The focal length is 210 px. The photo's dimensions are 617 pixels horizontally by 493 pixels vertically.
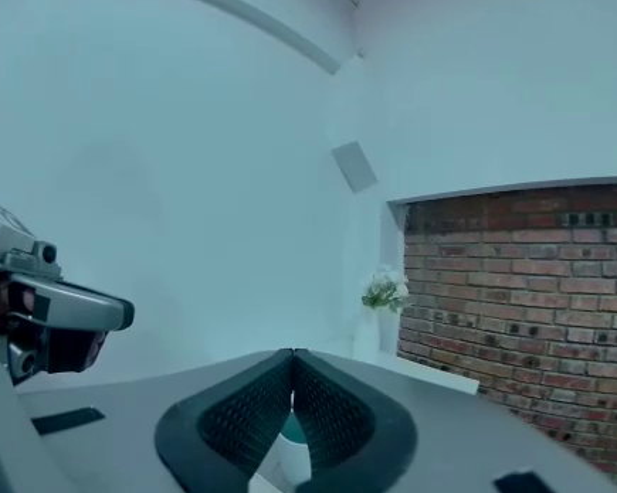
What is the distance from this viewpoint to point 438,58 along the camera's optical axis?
675mm

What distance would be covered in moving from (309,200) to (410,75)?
777 millimetres

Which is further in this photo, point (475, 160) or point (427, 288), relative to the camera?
point (427, 288)

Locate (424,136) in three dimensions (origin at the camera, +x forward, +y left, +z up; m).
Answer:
(0.768, -0.485, 0.448)

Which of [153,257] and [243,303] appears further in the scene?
[243,303]

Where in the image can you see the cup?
(290, 431)

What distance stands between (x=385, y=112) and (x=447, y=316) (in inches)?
38.22

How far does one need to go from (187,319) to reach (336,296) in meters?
0.612

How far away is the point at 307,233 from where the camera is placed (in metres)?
0.819

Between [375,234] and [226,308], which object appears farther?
[375,234]

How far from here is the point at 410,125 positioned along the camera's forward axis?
31.88 inches

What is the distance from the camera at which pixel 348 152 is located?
84.9cm

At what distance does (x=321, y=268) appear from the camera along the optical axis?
872mm

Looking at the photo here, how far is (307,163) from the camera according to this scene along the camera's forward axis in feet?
2.676

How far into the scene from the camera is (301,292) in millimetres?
805

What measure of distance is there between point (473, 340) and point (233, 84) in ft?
4.303

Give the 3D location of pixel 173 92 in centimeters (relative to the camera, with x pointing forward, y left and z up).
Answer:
(46.8, 38.7, 44.7)

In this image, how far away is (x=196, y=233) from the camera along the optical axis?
0.555 metres
